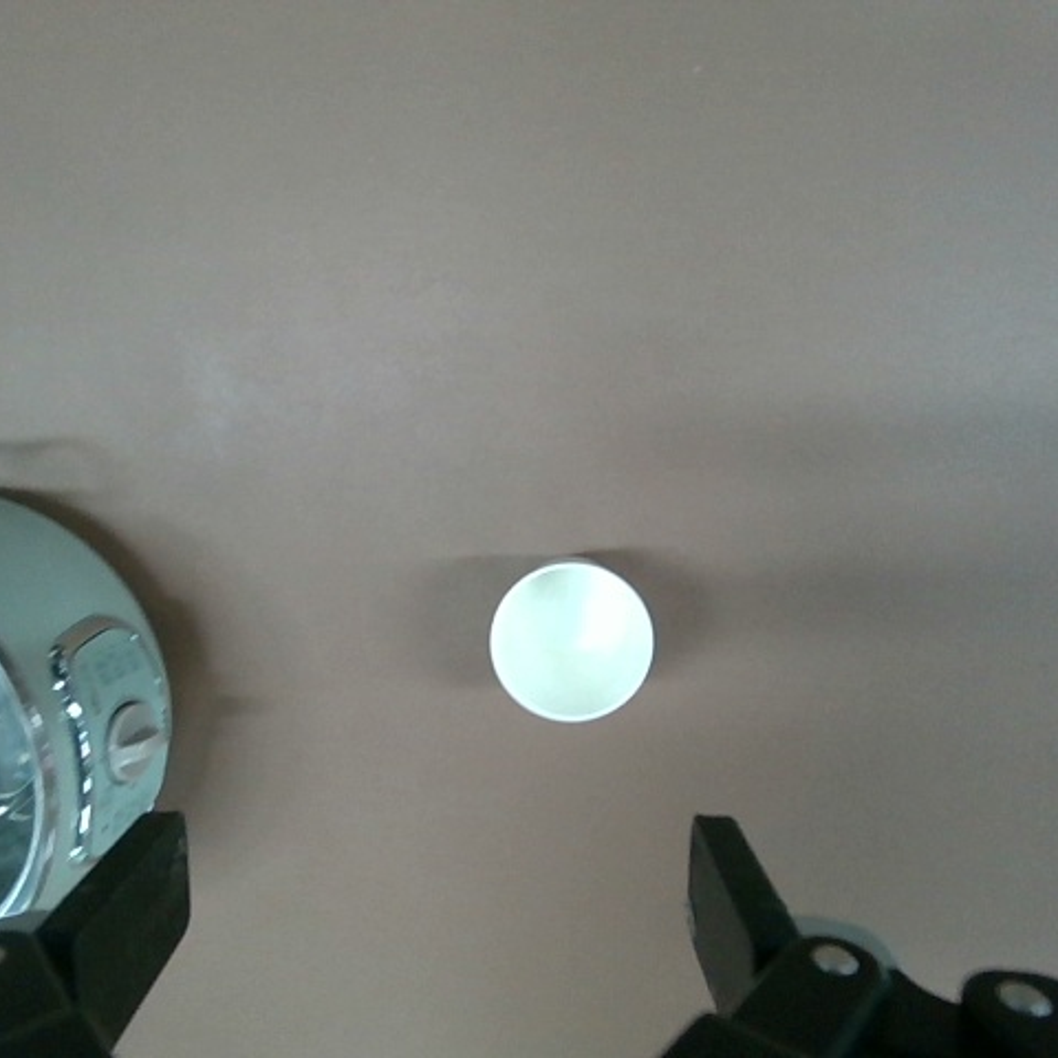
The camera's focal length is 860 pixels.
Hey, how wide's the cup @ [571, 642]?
7.8cm

